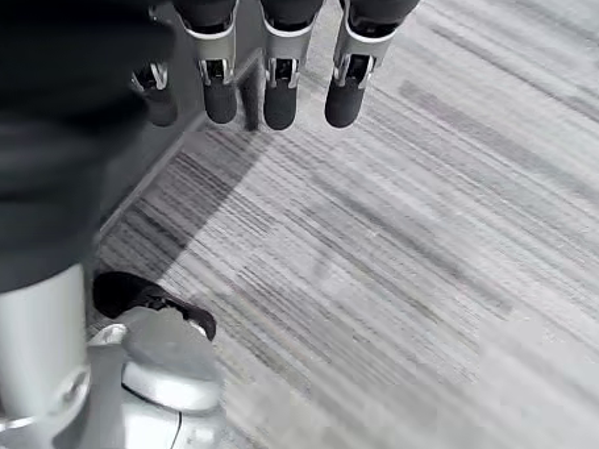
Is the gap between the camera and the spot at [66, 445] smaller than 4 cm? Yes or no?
No
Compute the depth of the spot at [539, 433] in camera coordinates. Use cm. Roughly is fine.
57
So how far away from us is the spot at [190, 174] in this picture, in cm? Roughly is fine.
63
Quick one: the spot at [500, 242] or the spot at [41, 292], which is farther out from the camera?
spot at [500, 242]
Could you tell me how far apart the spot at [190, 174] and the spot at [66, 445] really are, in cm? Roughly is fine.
55
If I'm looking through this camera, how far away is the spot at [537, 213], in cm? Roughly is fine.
64
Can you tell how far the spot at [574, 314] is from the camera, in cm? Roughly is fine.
61
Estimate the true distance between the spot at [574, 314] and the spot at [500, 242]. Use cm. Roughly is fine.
13
